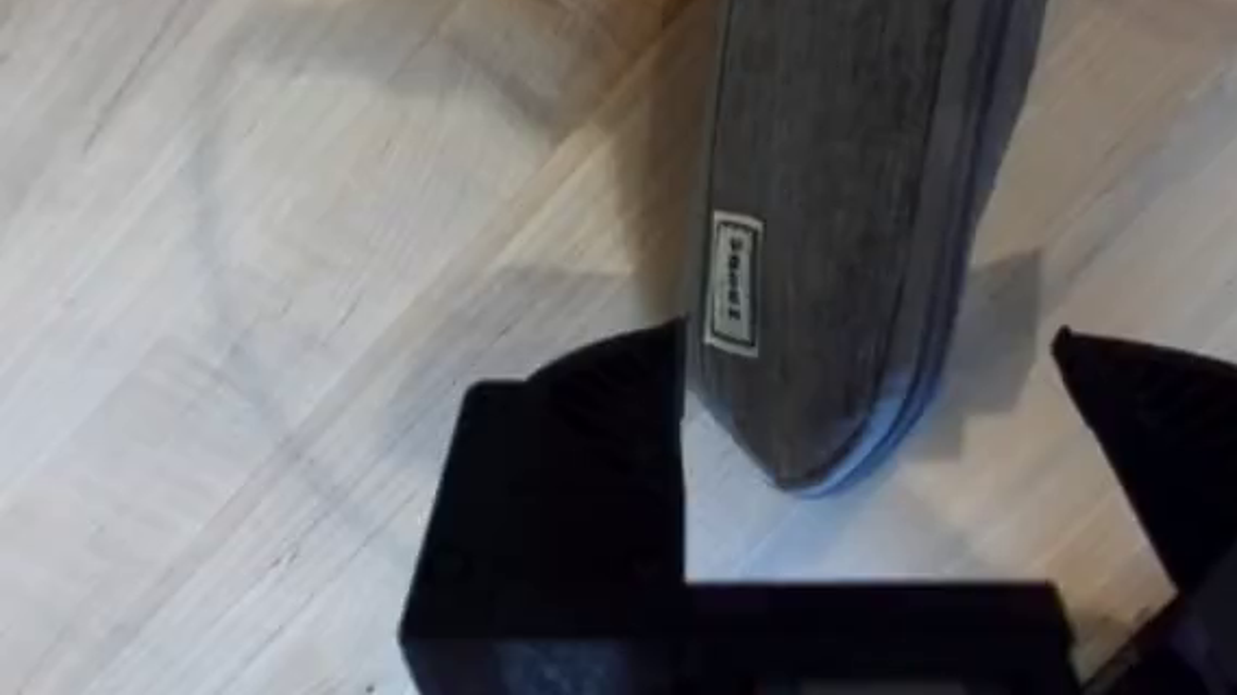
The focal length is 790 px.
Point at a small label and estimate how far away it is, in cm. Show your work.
Pixel: (732, 306)
Opposite edges: (730, 351), (739, 216)
Span in the image = sqrt((739 - 730)^2 + (351 - 216)^2) = 135 px
Physical span ≈ 3.6 cm
Depth = focal length * physical span / span in the image = 790 * 3.6 / 135 = 21.1 cm
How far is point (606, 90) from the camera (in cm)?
23.6
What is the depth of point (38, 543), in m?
0.24
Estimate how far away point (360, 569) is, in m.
0.26
